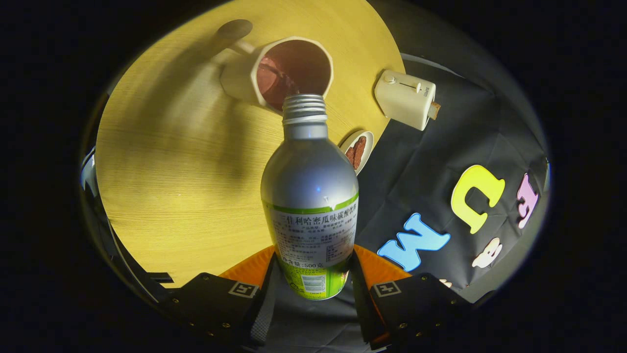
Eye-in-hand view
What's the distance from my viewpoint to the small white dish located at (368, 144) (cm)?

52.8 cm

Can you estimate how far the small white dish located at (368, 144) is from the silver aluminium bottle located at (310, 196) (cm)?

51.1 cm

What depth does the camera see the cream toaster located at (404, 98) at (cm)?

30.3 cm

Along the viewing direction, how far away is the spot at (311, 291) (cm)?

11.1 cm

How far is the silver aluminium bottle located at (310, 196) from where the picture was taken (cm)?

7.8 cm

